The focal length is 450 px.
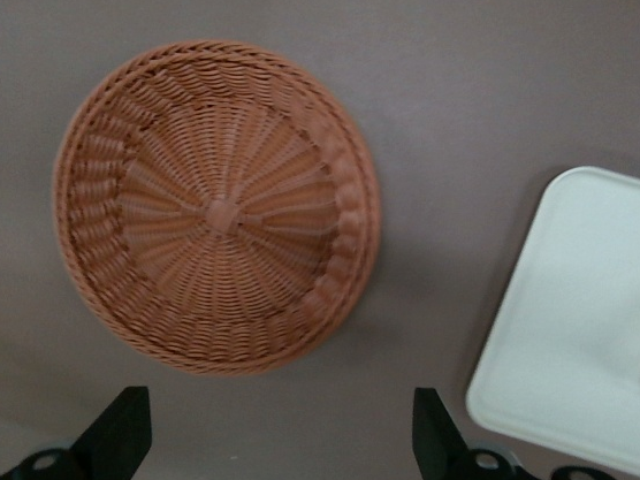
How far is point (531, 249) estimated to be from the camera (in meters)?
0.413

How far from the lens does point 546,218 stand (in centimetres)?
40.7

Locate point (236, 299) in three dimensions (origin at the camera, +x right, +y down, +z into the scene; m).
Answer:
(-0.083, 0.060, 0.444)

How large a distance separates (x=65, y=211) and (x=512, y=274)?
0.416 metres

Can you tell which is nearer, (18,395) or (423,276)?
(423,276)

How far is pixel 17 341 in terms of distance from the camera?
1.628 feet

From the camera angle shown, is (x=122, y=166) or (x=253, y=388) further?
(x=253, y=388)

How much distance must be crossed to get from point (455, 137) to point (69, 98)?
1.233 ft

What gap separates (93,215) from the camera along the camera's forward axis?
0.425 m

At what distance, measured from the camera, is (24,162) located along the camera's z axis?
1.508 ft

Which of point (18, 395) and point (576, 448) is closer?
point (576, 448)

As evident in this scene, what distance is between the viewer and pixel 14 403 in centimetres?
51.1

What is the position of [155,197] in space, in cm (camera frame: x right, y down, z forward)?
(-16.0, -4.2, 43.6)

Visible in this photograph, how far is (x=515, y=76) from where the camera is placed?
393 mm

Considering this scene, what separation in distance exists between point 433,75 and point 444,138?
2.23 inches

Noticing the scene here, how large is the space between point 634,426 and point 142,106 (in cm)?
55.9

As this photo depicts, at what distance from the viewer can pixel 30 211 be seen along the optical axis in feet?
1.534

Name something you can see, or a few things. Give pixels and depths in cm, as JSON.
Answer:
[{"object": "whole basket", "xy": [219, 203], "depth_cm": 42.9}]
